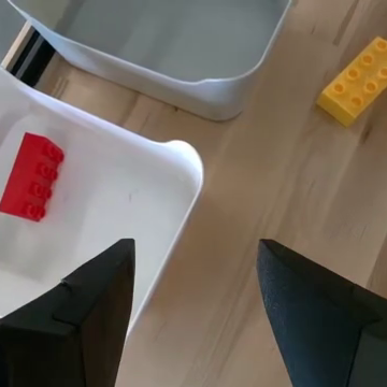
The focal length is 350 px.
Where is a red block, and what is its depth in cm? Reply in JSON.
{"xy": [31, 176], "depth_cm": 26.2}
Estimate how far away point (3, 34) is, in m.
1.337
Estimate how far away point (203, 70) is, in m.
0.294
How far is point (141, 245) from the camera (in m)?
0.271
